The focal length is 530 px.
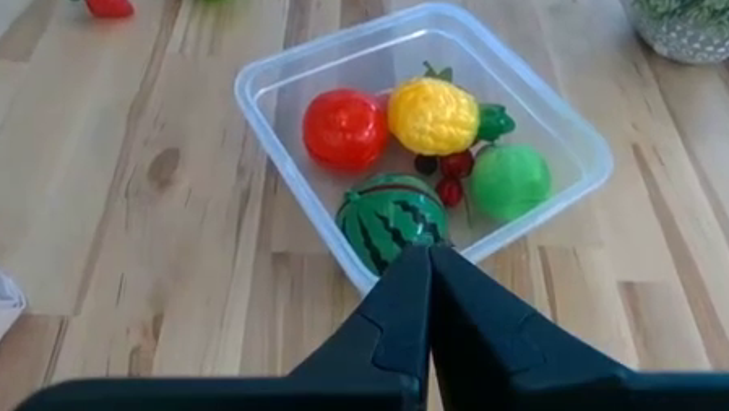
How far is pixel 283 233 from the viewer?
342mm

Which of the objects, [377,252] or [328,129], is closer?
[377,252]

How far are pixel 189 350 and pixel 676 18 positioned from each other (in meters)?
0.448

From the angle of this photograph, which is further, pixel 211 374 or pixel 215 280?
pixel 215 280

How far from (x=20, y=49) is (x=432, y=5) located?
0.326 meters

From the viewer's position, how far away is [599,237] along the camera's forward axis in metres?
0.363

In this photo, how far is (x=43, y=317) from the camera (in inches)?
11.78

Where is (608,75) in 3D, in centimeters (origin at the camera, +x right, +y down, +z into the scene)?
(22.0, -11.7, 46.1)

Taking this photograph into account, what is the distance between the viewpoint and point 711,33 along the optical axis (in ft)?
1.366

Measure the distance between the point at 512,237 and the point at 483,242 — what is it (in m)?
0.018

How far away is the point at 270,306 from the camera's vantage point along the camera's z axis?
0.314 metres

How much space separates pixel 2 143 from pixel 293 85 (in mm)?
203

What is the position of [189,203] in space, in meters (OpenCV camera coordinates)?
(-0.115, -0.001, 0.348)

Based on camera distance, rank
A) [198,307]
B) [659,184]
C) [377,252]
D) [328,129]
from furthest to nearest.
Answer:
1. [659,184]
2. [328,129]
3. [198,307]
4. [377,252]

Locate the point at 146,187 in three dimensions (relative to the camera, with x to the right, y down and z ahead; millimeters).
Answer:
(-145, -12, 353)

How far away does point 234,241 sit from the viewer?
33.6cm

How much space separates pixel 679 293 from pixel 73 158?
0.417 m

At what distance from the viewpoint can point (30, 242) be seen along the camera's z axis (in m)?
0.323

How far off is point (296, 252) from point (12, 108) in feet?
0.784

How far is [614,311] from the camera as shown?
0.332m

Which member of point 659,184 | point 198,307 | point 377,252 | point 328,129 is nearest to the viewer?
point 377,252

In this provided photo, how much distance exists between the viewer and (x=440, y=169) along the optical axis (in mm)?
367

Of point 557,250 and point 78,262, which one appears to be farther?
point 557,250
